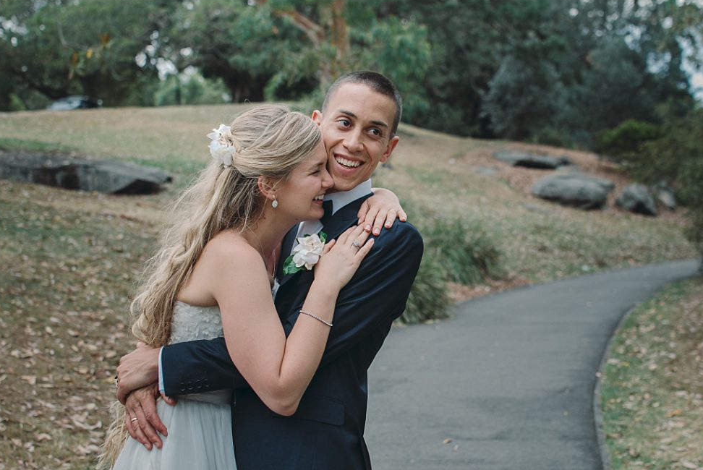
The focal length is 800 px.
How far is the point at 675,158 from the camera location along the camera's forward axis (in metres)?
18.1

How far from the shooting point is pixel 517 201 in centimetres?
2498

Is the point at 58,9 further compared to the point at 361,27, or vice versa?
the point at 58,9

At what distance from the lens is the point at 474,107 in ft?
129

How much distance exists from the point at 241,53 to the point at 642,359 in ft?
90.5

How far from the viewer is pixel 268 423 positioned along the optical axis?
2.52 meters

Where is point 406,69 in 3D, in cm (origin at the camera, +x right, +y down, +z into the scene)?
(151, -452, 2195)

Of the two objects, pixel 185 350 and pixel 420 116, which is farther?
pixel 420 116

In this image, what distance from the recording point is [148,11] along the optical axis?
34.5 metres

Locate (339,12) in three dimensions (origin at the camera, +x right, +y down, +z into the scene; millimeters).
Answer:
(-304, -5663, 20445)

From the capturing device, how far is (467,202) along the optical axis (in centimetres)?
2356

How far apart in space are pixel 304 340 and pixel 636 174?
2202 centimetres

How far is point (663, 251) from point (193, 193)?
20.9 m

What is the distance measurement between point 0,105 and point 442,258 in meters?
31.5

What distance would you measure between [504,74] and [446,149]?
19.3ft

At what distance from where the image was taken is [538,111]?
119 feet

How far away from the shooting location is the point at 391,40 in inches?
808

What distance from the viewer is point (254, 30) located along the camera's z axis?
21.6 m

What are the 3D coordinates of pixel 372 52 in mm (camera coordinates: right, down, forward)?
(529, -4529, 19909)

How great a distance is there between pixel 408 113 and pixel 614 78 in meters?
9.14

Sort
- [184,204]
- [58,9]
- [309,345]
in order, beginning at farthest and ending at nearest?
1. [58,9]
2. [184,204]
3. [309,345]

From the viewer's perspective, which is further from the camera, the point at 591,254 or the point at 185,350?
the point at 591,254

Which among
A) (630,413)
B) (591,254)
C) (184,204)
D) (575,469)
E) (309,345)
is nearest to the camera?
(309,345)
